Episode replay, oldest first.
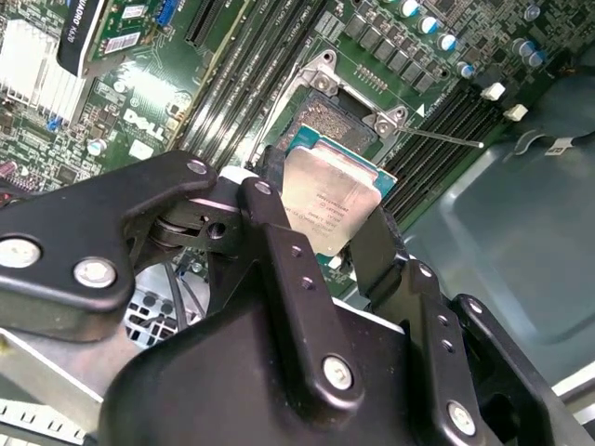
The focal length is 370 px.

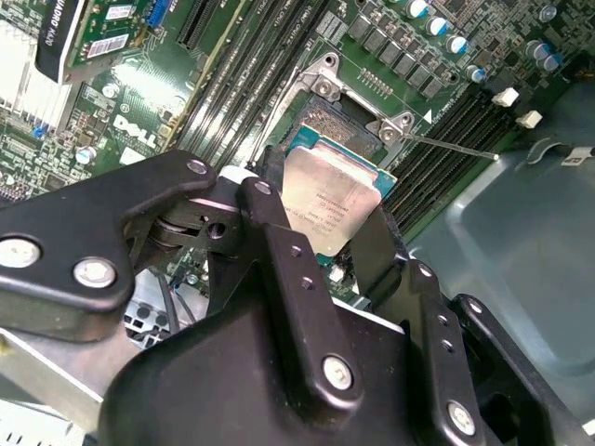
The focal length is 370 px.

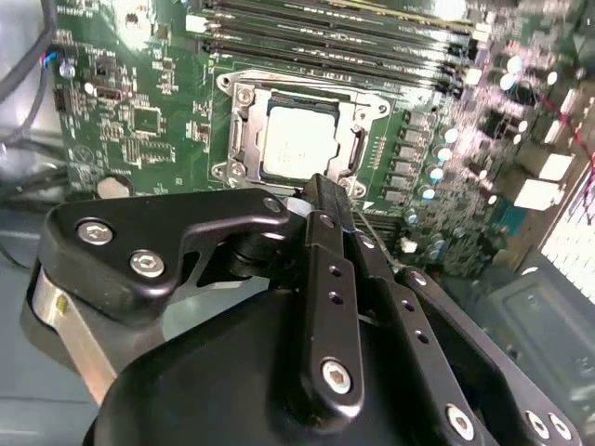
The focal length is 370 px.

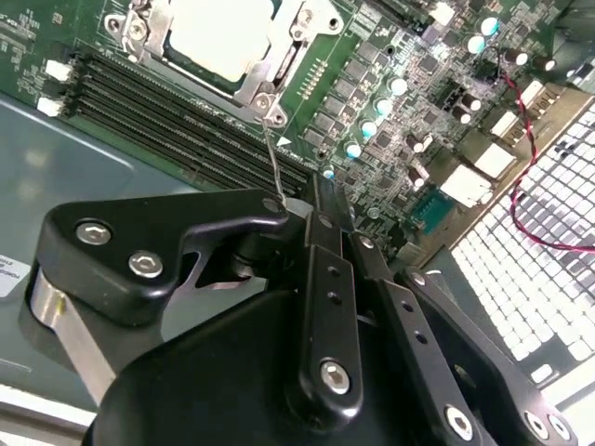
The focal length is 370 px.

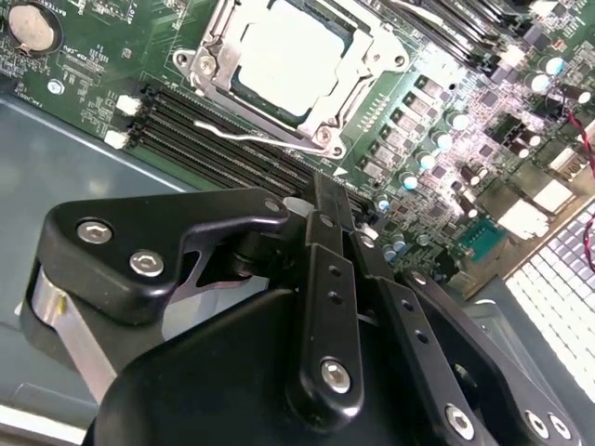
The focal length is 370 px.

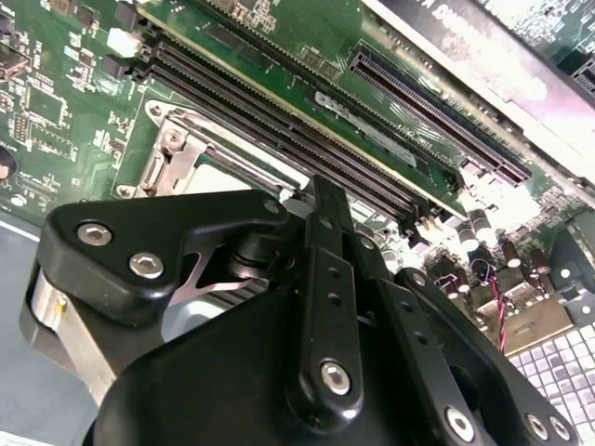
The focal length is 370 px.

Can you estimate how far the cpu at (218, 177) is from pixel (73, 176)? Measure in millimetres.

Best guess: 84mm.

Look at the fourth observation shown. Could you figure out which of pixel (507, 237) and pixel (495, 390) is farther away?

Pixel (507, 237) is farther.

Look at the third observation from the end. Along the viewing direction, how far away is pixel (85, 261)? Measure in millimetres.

I'd say 67mm.

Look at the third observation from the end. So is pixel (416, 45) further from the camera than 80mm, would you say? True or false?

True.

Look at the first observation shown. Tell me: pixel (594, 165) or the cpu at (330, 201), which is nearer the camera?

Looks like the cpu at (330, 201).

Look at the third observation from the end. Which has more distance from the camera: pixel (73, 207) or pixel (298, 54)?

Pixel (298, 54).

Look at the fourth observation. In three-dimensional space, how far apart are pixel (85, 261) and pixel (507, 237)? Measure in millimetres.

Around 178mm.

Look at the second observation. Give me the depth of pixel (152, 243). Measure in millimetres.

98mm, roughly.

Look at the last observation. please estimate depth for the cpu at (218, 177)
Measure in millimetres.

It's about 172mm away.

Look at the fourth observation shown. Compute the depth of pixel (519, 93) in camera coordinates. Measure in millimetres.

173mm or so.

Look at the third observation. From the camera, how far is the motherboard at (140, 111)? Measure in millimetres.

Somewhere near 218mm.

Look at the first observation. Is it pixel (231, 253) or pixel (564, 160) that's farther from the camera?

Pixel (564, 160), by depth.

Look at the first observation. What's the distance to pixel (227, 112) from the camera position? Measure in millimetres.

Roughly 225mm.

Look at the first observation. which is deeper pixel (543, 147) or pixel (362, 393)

Pixel (543, 147) is the more distant one.

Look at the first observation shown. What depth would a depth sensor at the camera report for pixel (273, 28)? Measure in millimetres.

About 202mm from the camera.

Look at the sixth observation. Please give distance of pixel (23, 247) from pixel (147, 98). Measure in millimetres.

Looks like 129mm.

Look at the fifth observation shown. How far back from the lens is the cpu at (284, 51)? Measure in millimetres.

Depth: 175mm.

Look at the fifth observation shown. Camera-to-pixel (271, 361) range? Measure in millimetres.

About 68mm.

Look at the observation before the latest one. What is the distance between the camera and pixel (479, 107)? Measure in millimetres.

Maybe 196mm.

